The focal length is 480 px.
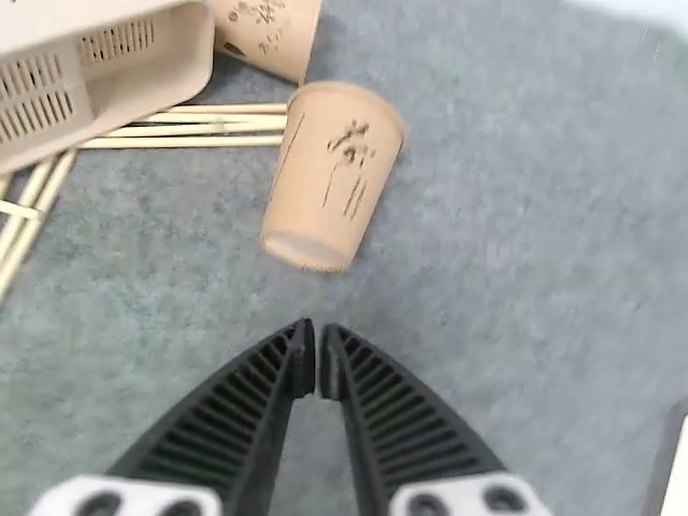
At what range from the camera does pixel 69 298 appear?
24.9 cm

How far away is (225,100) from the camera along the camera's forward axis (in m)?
0.31

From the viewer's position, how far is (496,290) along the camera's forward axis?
0.33 meters

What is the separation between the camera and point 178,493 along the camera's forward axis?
0.238 ft

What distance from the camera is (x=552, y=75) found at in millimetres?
452

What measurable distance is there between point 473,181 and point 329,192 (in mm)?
155

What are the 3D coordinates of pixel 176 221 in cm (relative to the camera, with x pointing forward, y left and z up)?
(28.3, 10.3, 2.2)

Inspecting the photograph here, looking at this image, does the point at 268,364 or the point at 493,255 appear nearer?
the point at 268,364

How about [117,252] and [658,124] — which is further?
[658,124]

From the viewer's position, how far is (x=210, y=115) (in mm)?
297

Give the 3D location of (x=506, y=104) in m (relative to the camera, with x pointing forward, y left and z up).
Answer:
(0.417, -0.132, 0.132)

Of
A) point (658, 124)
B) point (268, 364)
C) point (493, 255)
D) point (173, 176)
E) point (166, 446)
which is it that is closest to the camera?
point (166, 446)

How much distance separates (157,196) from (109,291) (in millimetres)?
63

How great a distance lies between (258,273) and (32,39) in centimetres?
15.2

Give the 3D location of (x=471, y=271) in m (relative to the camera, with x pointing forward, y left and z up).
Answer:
(0.334, -0.081, -0.009)

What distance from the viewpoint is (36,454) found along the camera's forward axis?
0.714ft

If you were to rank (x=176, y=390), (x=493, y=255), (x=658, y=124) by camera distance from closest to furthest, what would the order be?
1. (x=176, y=390)
2. (x=493, y=255)
3. (x=658, y=124)

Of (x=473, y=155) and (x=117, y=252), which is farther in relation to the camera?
(x=473, y=155)

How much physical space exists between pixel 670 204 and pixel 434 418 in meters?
0.44

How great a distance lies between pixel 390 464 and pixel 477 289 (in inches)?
10.06

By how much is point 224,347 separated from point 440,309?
5.41 inches

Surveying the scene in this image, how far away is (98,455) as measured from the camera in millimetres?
225

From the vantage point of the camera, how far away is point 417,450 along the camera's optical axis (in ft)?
0.29
